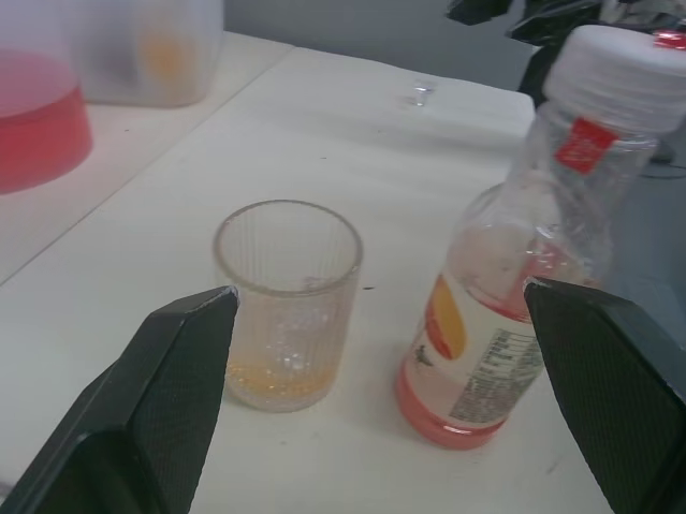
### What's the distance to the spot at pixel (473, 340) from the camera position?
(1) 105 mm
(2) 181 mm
(2) 181 mm

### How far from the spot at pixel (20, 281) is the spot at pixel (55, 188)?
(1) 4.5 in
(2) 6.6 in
(1) 4.5 in

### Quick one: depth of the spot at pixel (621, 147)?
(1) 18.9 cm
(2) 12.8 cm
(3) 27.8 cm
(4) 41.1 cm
(2) 12.8 cm

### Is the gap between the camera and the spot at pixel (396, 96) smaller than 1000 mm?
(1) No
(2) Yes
(2) Yes

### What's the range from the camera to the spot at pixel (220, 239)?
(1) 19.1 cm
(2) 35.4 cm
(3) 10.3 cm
(1) 19.1 cm

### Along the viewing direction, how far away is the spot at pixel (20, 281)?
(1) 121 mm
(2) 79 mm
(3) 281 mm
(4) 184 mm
(3) 281 mm

